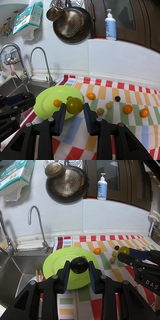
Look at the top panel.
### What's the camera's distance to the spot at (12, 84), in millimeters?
roughly 528 mm

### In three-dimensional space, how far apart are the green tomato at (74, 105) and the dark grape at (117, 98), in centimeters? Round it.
roughly 26 cm

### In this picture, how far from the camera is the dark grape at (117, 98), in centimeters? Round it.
roughly 30 cm

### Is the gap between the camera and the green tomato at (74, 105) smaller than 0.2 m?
yes

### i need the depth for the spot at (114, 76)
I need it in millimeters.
roughly 417 mm

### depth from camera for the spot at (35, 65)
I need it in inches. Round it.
roughly 22 in

